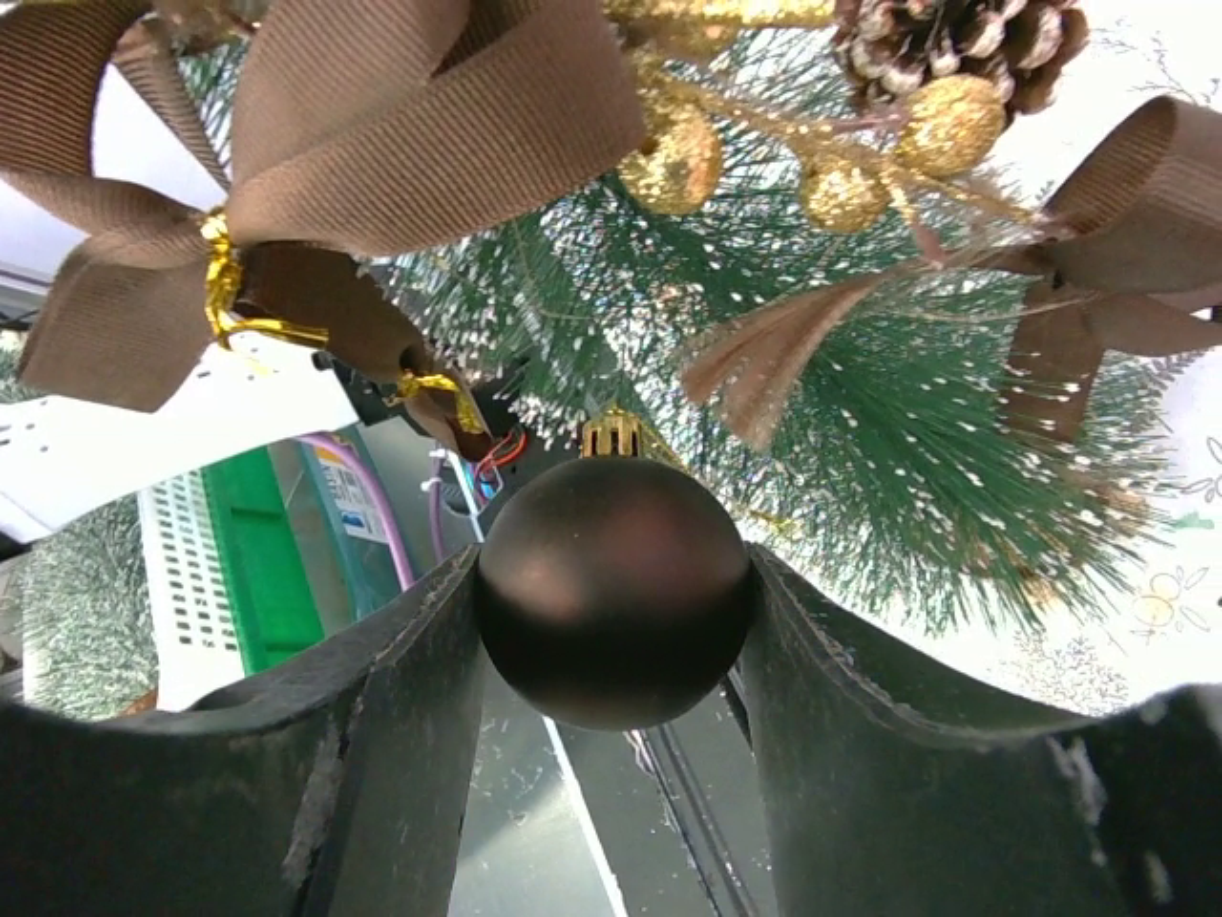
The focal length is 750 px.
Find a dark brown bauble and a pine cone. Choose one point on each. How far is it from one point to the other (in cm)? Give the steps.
Dark brown bauble: pixel (611, 585), depth ≈ 11.7 cm
Pine cone: pixel (948, 39), depth ≈ 10.9 cm
Offset in the image plane ≈ 9.5 cm
Depth offset = 11.7 − 10.9 = 0.8 cm
Straight-line distance = √(offset in the image plane² + depth offset²) = √(9.5² + 0.8²) = 9.5 cm
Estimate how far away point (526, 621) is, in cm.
12.0
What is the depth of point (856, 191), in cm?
11.0
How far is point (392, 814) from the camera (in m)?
0.084
